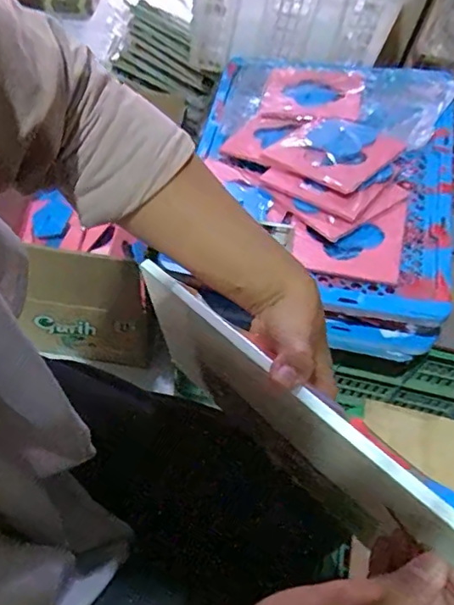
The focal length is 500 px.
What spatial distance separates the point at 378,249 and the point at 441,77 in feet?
1.199

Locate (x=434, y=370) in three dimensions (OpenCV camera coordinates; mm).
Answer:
(299, 108, 783)

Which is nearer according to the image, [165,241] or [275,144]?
[165,241]

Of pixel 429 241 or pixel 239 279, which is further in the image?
pixel 429 241

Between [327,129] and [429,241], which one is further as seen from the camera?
[327,129]

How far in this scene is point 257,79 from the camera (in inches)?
36.26

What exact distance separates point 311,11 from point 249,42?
10.8cm

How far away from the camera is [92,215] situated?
394mm

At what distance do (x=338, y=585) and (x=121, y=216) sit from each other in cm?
28.7

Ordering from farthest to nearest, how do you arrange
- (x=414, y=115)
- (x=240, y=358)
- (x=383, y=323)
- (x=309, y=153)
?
(x=414, y=115)
(x=309, y=153)
(x=383, y=323)
(x=240, y=358)

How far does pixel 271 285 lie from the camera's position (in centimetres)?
38.1

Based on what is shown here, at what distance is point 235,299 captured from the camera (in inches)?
16.07

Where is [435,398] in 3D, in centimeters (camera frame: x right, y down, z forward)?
(31.8, 15.7, 81.5)

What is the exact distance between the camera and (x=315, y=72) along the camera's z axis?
924 mm

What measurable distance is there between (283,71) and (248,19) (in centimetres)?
10.8

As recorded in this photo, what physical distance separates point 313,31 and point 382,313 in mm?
532

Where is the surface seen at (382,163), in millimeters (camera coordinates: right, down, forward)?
(199, -176, 745)

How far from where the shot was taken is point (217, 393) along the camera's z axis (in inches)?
17.28

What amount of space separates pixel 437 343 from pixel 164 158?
0.509 m

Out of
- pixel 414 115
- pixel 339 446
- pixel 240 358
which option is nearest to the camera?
pixel 339 446

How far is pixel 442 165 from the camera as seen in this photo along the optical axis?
0.810 m

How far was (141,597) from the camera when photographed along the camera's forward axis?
1.148 ft

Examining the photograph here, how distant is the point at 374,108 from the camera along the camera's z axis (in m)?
0.840
